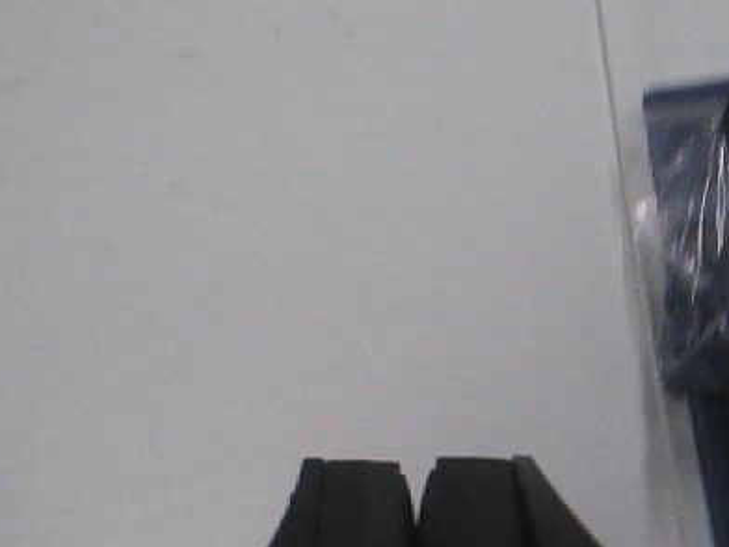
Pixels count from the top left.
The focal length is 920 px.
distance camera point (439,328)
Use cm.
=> 84.5 centimetres.
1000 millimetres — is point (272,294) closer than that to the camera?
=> Yes.
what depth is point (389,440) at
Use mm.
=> 858 millimetres.
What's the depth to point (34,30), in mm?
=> 842 millimetres.
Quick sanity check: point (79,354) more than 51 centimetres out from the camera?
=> Yes.
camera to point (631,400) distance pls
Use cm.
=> 83.8 centimetres.
